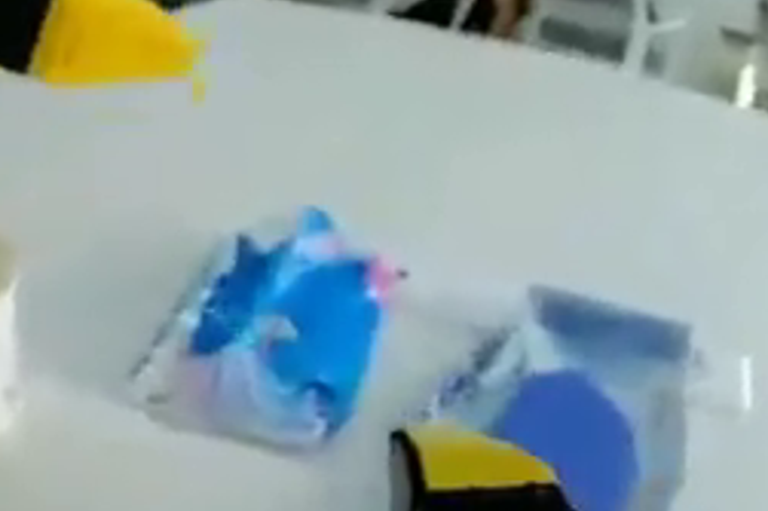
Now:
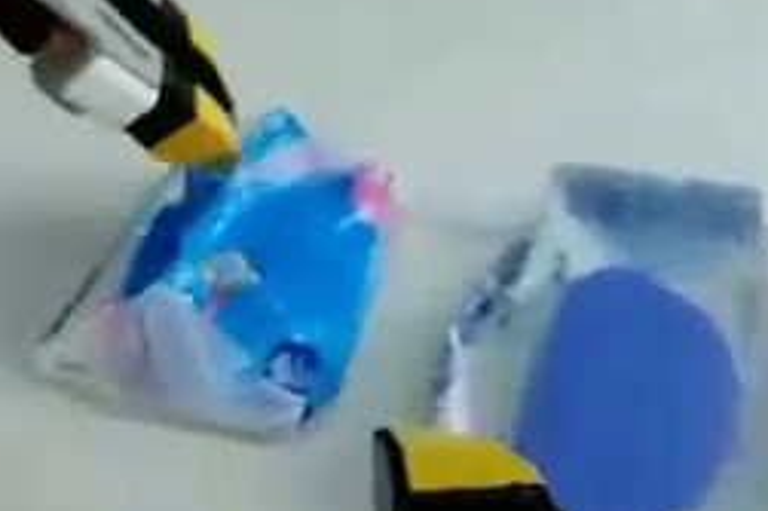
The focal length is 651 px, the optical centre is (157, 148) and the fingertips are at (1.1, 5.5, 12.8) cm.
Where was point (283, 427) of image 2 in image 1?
[308, 443]
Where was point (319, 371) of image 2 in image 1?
[337, 404]
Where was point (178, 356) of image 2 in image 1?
[236, 385]
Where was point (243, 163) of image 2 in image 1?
[294, 251]
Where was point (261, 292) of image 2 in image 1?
[298, 344]
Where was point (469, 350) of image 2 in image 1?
[443, 415]
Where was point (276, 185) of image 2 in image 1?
[310, 264]
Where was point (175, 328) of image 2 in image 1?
[235, 364]
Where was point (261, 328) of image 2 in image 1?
[296, 369]
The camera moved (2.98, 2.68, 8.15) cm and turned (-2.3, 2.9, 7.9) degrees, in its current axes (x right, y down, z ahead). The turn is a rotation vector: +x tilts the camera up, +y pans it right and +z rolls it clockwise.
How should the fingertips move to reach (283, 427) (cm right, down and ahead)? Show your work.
Same point in image 1: (308, 443)
Lens distortion: too large to triangulate
Depth: about 18.3 cm
Right of the camera: about 3.8 cm
Down from the camera: about 8.5 cm
From the fingertips = (right, down, depth) - fingertips = (3.8, 8.5, 18.3) - (1.1, 5.5, 12.8) = (2.7, 3.0, 5.5) cm
Between the fingers? no
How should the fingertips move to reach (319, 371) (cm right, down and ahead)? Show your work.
Same point in image 1: (337, 404)
Lens distortion: too large to triangulate
Depth: about 18.8 cm
Right of the camera: about 5.0 cm
Down from the camera: about 6.9 cm
From the fingertips = (right, down, depth) - fingertips = (5.0, 6.9, 18.8) - (1.1, 5.5, 12.8) = (3.9, 1.4, 6.0) cm
Between the fingers? no
